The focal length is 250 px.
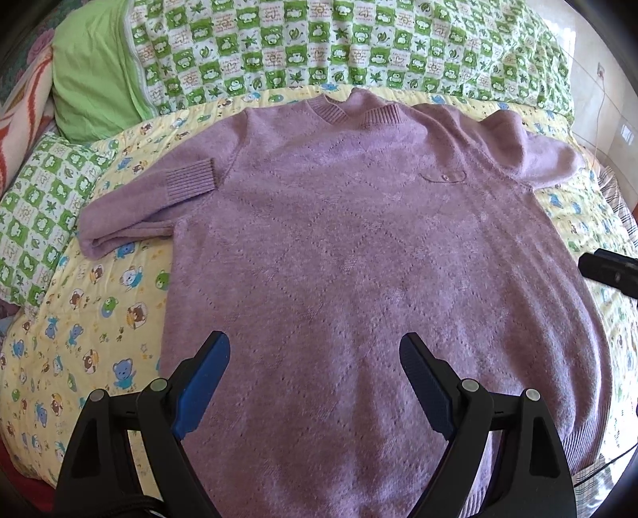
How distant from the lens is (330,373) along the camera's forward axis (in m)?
0.173

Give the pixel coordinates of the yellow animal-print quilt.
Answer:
(100,311)

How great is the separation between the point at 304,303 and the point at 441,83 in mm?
625

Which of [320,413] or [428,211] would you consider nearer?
[320,413]

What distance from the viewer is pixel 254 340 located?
0.188 metres

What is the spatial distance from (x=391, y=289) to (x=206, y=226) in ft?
0.664

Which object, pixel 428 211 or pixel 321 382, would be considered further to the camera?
pixel 428 211

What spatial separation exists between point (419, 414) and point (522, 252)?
0.218 metres

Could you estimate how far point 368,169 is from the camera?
0.949 feet

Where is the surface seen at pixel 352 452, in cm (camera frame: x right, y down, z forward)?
(2.6, 13.3, 13.6)

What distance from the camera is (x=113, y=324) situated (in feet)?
0.625

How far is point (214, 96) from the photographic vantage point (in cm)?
39.9

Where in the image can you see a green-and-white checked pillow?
[319,44]

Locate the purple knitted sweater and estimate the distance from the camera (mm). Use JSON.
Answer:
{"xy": [359, 259], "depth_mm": 236}

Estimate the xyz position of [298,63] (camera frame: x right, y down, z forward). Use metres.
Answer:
(-0.038, -0.421, 0.375)

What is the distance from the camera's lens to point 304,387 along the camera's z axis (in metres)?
0.166

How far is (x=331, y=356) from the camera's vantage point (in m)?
0.181

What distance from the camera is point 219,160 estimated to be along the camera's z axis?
28.6cm

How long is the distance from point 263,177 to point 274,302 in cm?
15.8
